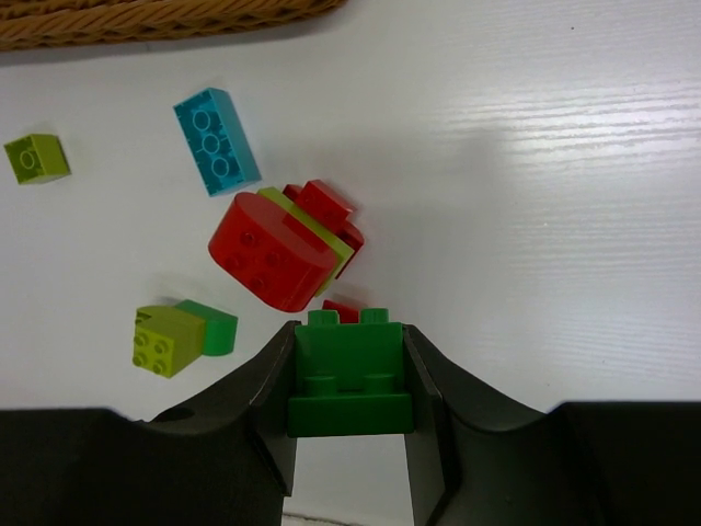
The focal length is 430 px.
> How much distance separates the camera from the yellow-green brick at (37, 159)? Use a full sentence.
The yellow-green brick at (37, 159) appears at a camera distance of 328 mm.
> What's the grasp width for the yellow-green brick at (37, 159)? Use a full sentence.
Side to side, the width of the yellow-green brick at (37, 159) is about 39 mm.
